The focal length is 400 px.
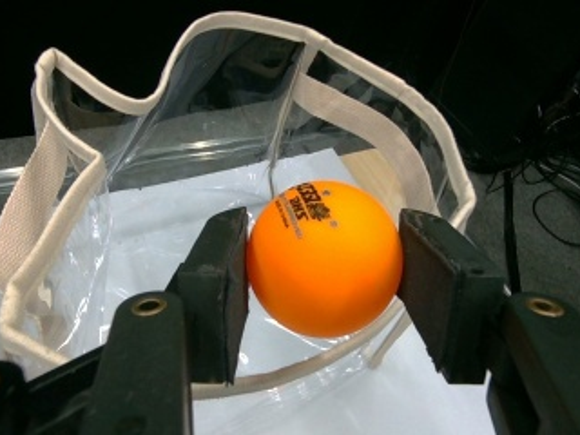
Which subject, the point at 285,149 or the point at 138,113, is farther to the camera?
the point at 285,149

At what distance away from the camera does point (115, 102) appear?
222mm

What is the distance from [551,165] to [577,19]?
2.153 feet

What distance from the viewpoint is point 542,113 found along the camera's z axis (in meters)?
1.47

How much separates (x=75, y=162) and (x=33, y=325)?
0.10 metres

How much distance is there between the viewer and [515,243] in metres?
1.34

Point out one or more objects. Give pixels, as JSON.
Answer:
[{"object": "orange ball", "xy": [325, 256]}]

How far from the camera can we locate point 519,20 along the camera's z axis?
125.5 cm

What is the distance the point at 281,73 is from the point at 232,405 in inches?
10.38

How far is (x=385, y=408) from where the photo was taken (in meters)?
0.33

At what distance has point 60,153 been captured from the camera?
23.5 cm

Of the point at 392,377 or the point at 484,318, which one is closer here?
the point at 484,318

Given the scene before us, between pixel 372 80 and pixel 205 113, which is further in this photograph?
pixel 205 113

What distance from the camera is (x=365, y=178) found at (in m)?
0.51

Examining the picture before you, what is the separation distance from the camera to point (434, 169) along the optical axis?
0.828 ft

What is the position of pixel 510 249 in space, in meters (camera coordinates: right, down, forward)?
(0.744, 0.107, 1.324)

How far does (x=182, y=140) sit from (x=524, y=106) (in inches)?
54.66

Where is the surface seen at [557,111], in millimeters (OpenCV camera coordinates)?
(1056, -419, 1540)
